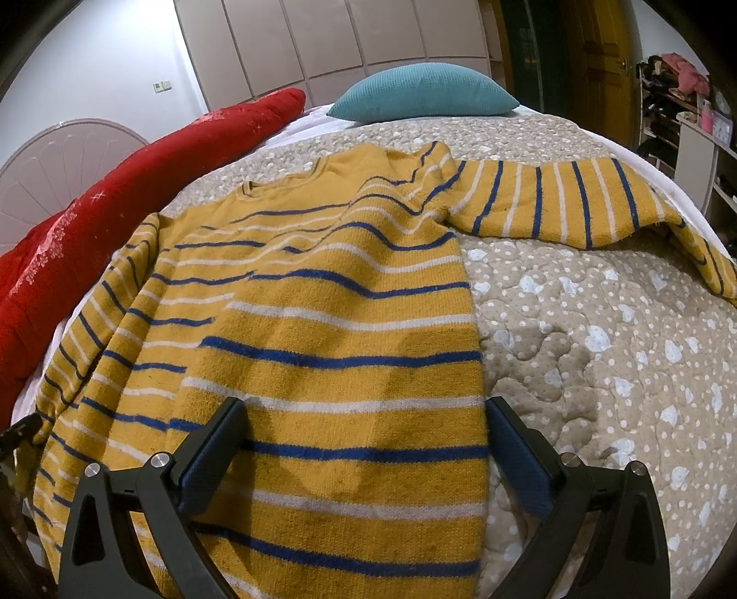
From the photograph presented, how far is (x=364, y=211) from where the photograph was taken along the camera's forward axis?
18.2 centimetres

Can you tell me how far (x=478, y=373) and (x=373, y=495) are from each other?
62 millimetres

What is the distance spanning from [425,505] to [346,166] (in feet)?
1.112

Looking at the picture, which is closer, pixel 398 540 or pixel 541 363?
pixel 398 540

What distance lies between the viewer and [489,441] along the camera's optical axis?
9.1cm

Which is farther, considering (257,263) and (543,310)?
(257,263)

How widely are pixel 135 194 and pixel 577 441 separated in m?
0.699

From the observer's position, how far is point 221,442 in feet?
0.272

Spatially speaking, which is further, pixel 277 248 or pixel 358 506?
pixel 277 248

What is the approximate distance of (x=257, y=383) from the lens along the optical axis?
0.117 m

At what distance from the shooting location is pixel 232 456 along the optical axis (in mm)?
88

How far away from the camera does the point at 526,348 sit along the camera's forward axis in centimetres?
11.2

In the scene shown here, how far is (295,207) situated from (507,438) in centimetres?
26.3

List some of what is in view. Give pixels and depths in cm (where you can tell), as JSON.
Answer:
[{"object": "yellow wooden door", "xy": [594, 55]}, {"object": "teal textured pillow", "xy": [424, 94], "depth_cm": 46.5}, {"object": "long red quilted blanket", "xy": [115, 194]}, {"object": "padded panelled headboard", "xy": [322, 41]}]

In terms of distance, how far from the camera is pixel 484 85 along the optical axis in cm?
42.5

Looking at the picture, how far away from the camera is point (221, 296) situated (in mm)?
184

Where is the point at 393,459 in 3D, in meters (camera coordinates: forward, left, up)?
(0.090, -0.010, -0.050)

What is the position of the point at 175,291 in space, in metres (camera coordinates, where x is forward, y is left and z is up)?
(0.205, 0.162, 0.022)
